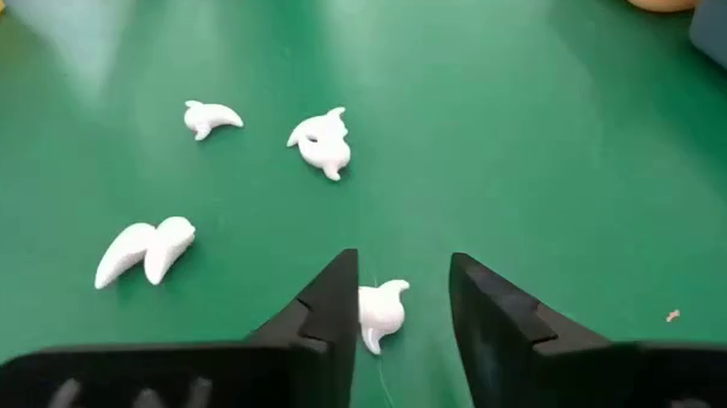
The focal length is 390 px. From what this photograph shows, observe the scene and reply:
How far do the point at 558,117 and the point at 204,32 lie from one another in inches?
11.08

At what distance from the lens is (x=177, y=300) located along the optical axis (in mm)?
158

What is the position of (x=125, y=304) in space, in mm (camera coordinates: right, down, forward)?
(-97, 41, 160)

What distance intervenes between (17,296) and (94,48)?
245 mm

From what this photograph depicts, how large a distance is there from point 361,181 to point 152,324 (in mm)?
107

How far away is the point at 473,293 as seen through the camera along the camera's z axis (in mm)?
81

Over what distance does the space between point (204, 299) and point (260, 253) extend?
0.094ft

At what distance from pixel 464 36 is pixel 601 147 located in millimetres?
133

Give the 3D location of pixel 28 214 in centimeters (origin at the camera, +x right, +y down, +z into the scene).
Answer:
(-17.4, 0.6, 20.3)

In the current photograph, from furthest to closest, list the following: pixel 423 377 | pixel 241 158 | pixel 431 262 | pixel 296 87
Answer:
1. pixel 296 87
2. pixel 241 158
3. pixel 431 262
4. pixel 423 377

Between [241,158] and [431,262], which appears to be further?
[241,158]

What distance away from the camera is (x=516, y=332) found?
6.3 cm

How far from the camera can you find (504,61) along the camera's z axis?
0.247 m

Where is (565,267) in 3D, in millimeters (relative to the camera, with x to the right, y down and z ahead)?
(78, 24, 148)

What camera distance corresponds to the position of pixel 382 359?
134mm

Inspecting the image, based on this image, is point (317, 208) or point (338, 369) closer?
point (338, 369)

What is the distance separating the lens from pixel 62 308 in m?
0.162

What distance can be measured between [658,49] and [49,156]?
14.87 inches

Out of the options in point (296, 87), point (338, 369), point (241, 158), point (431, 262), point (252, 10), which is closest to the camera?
point (338, 369)

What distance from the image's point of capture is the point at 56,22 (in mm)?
375

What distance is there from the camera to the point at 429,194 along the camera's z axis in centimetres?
18.0

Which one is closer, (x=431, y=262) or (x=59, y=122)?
(x=431, y=262)

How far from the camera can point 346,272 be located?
0.091 metres
